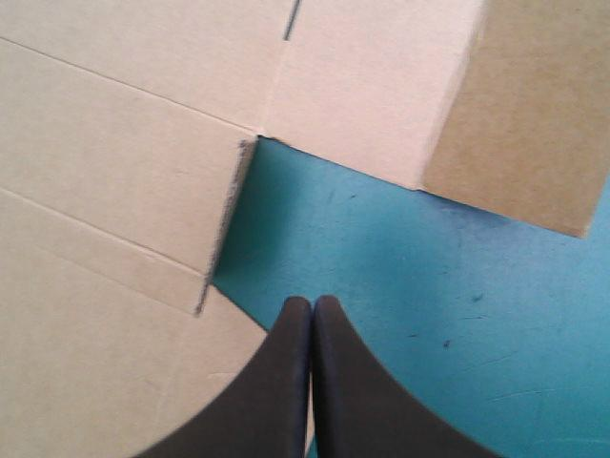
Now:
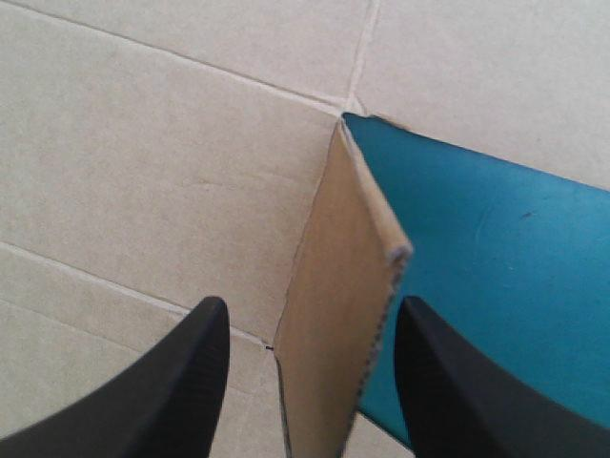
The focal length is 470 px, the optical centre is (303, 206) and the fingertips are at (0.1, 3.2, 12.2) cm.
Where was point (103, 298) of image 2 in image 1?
[106, 245]
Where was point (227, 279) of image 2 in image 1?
[185, 232]
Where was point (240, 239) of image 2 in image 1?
[195, 207]
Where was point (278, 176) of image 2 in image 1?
[220, 169]
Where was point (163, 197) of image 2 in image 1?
[152, 179]
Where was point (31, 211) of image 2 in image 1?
[71, 187]
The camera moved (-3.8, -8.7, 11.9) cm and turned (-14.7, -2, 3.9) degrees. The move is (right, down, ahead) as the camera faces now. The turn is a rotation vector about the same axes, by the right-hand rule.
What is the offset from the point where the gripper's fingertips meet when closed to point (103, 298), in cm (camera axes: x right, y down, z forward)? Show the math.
Same point in image 1: (106, 245)
Lens distortion: small
With the camera's turn undone = (106, 245) rotated by (14.7, 2, -3.9) degrees = (123, 137)
Parallax in y = 137 − 298 = -161 px
Pixels from centre = 137 − 206 = -69 px
Depth = (focal length × move down − pixels from centre × move ahead) / parallax = (470 × (-8.7) − (-69) × 11.9) / (-161) = (-4089 − (-821.1)) / (-161) = -3267.9 / (-161) = 20.3 cm
Right of the camera = (x − centre x) × depth / focal length = (103 − 303) × 20.3 / 470 = -8.6 cm
Down from the camera = (y − centre y) × depth / focal length = (298 − 206) × 20.3 / 470 = 4.0 cm
From the fingertips = (right, down, depth) − fingertips = (-8.6, 4.0, 20.3) − (0.1, 3.2, 12.2) = (-8.7, 0.8, 8.1) cm
If I closed now, would that point be between the fingertips? no
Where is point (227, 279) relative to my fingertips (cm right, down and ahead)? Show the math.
Same point in image 1: (185, 232)
Lens distortion: small
With the camera's turn undone = (185, 232) rotated by (14.7, 2, -3.9) degrees = (198, 118)
Parallax in y = 118 − 279 = -161 px
Pixels from centre = 118 − 206 = -88 px
Depth = (focal length × move down − pixels from centre × move ahead) / parallax = (470 × (-8.7) − (-88) × 11.9) / (-161) = (-4089 − (-1047.2)) / (-161) = -3041.8 / (-161) = 18.9 cm
Right of the camera = (x − centre x) × depth / focal length = (227 − 303) × 18.9 / 470 = -3.1 cm
Down from the camera = (y − centre y) × depth / focal length = (279 − 206) × 18.9 / 470 = 2.9 cm
From the fingertips = (right, down, depth) − fingertips = (-3.1, 2.9, 18.9) − (0.1, 3.2, 12.2) = (-3.2, -0.3, 6.7) cm
If I closed now, would that point be between the fingertips? no
